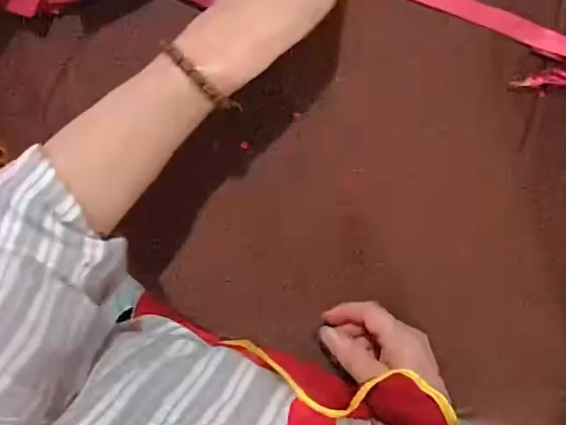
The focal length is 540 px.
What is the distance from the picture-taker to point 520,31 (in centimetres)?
40.4

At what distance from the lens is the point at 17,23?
403mm

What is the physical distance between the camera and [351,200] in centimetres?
42.0

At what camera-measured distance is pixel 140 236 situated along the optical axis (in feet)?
1.419

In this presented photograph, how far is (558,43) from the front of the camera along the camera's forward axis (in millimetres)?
399

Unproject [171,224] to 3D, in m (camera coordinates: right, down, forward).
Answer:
(-0.091, 0.010, 0.430)

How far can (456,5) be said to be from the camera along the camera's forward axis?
0.407 meters

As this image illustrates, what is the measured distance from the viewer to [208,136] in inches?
16.43

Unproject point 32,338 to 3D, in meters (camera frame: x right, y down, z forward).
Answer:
(-0.121, 0.062, 0.235)

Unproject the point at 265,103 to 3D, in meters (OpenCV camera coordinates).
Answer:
(-0.013, -0.086, 0.414)

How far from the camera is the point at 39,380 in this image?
0.228m

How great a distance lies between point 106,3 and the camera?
40.6 centimetres
